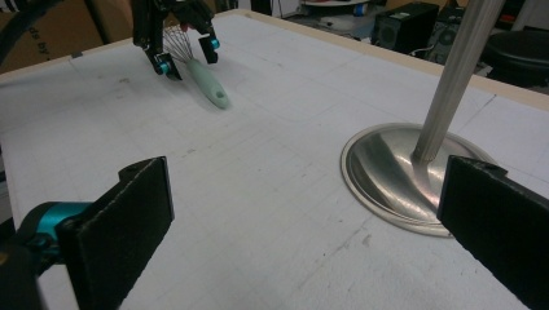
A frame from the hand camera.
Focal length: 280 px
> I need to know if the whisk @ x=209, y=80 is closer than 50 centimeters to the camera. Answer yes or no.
Yes.
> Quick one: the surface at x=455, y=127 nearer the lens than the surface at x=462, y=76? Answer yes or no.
No.
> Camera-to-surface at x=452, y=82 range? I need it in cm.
Approximately 20.0 centimeters.
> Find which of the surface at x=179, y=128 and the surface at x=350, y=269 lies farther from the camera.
The surface at x=179, y=128.
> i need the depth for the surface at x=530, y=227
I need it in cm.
Approximately 6.3 centimeters.
